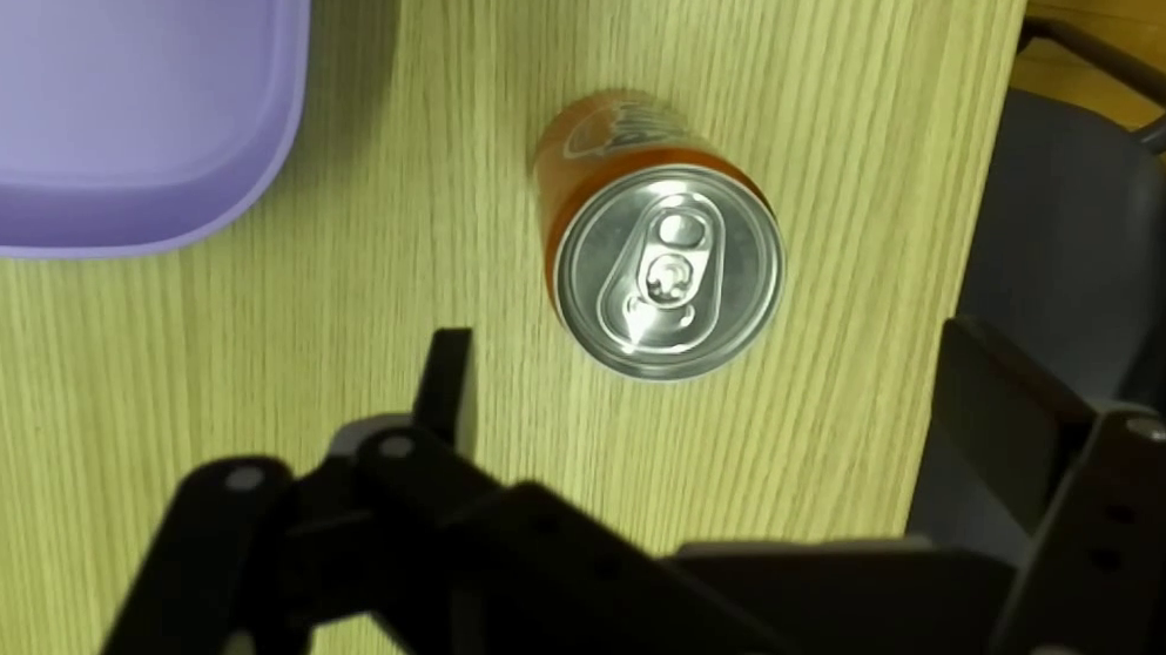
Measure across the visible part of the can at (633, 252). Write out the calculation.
Physical size ≈ 5.1 cm
Endpoints: (568, 328), (718, 155)
Size in the image = sqrt((718 - 568)^2 + (328 - 155)^2) = 229 px
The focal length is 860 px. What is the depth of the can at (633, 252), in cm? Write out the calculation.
Depth = focal length * physical size / size in the image = 860 * 5.1 / 229 = 19.2 cm
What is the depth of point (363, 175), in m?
0.290
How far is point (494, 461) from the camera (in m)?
0.329
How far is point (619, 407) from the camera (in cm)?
32.4
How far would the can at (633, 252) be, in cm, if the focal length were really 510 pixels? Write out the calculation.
Depth = focal length * physical size / size in the image = 510 * 5.1 / 229 = 11.4 cm
